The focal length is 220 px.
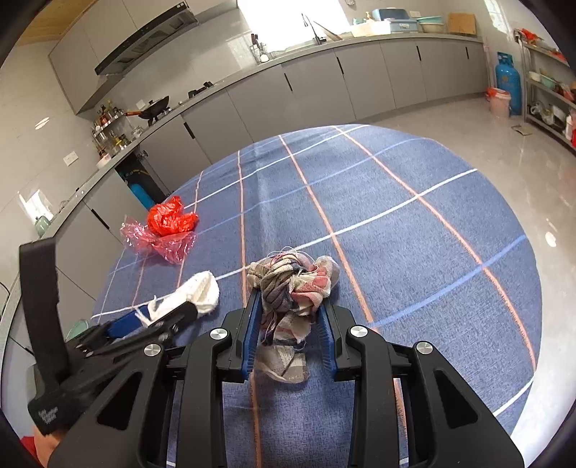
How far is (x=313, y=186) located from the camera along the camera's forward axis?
0.847 feet

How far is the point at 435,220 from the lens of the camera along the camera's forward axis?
6.09 inches

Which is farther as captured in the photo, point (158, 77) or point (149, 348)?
point (158, 77)

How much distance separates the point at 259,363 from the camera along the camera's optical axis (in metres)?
0.111

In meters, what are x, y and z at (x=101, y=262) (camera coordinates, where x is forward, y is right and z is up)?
(0.811, -0.902, -0.130)

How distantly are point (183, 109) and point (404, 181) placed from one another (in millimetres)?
1664

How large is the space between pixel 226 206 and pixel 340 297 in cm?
22.0

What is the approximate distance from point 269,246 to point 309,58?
1.642 metres

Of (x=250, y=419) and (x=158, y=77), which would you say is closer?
(x=250, y=419)

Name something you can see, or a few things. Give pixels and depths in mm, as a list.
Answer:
- blue checked tablecloth [414, 223]: 164 mm
- crumpled plaid rag [293, 284]: 104 mm

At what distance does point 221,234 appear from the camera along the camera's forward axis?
0.268 meters

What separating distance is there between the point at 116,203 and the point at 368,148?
1359 millimetres

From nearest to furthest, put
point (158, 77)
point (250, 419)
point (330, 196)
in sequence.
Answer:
1. point (250, 419)
2. point (330, 196)
3. point (158, 77)

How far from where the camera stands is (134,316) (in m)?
0.180

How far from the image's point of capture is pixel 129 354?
0.098m

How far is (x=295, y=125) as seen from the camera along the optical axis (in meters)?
1.573

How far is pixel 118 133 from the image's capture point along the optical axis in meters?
1.652

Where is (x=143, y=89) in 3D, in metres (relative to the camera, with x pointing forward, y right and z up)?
(1.474, -1.371, 1.427)
